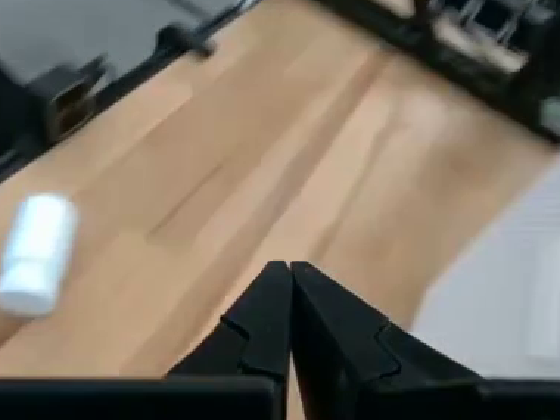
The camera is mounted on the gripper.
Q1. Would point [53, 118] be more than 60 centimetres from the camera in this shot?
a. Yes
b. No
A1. b

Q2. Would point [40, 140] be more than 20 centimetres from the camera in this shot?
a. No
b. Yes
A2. b

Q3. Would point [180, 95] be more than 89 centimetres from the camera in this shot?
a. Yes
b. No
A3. b

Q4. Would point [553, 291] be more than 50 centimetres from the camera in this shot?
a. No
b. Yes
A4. a

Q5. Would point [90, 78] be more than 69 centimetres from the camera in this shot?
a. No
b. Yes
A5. a

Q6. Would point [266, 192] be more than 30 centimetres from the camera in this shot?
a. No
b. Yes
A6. b

